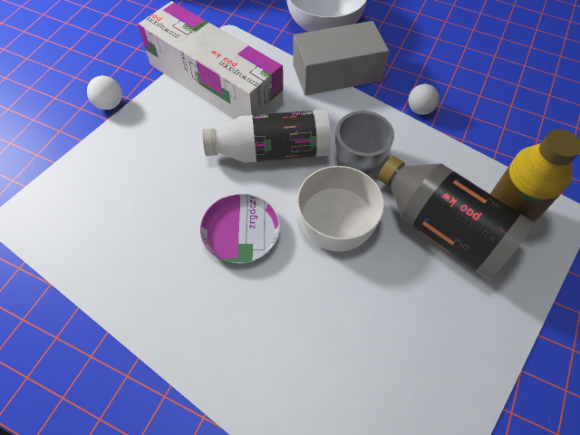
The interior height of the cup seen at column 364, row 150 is 1.6 in.
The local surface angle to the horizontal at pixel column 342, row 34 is 0°.
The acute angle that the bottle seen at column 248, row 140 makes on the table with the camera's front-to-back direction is 83°.
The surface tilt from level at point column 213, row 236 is 0°.
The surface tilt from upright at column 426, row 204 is 42°.
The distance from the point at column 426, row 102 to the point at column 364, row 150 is 3.8 in.
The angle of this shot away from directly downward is 30°.
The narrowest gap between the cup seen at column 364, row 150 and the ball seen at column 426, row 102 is 2.6 in.
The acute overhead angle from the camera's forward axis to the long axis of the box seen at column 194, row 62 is 52°.
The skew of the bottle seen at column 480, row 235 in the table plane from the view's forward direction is 49°.
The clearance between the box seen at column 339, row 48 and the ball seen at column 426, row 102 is 1.8 in.
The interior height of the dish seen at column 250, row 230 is 0.4 in.
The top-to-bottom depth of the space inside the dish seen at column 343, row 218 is 1.4 in.
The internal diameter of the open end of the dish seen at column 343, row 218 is 3.3 in.
